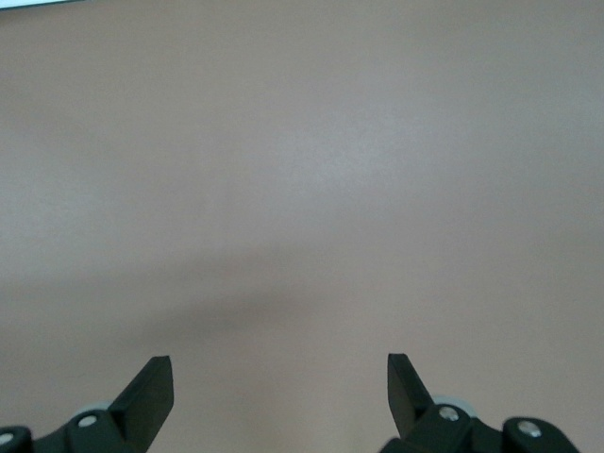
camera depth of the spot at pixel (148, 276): 0.644m
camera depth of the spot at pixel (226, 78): 0.613m
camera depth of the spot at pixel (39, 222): 0.634m
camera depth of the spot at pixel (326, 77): 0.613m
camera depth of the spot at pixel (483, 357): 0.659m
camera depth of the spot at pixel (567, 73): 0.614m
